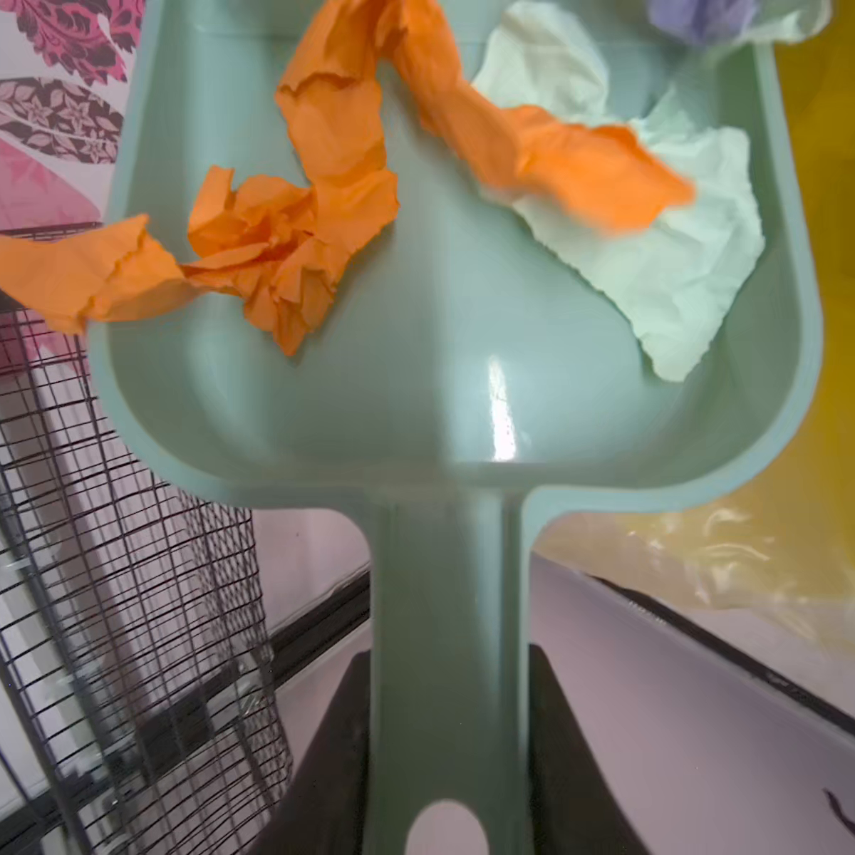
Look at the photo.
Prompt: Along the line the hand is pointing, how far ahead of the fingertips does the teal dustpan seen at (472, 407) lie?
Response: Approximately 5 centimetres.

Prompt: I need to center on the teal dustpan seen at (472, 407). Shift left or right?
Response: Right.

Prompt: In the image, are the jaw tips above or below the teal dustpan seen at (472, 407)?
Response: Below.

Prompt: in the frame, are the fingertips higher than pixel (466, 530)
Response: No.

